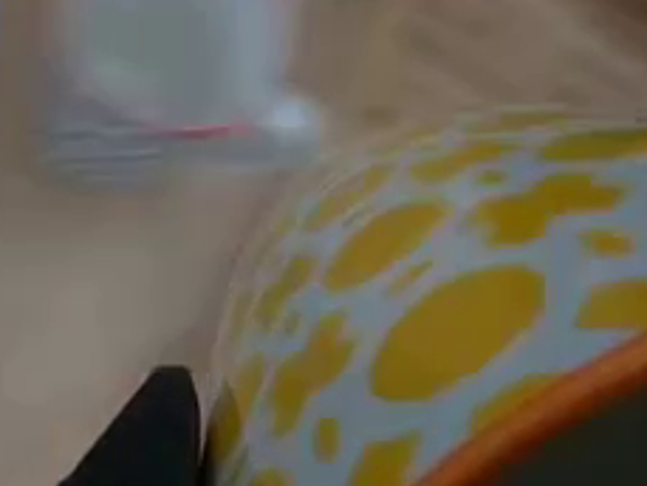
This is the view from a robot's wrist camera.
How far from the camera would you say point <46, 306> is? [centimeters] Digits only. 37.8
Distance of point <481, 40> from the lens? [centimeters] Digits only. 52.3
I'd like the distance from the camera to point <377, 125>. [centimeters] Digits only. 47.7
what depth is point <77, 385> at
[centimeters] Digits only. 37.6
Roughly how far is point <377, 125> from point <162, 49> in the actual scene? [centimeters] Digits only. 18.2
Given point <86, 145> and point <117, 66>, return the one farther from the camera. point <86, 145>
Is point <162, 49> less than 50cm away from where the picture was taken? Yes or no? yes
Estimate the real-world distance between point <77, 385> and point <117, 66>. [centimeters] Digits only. 14.5
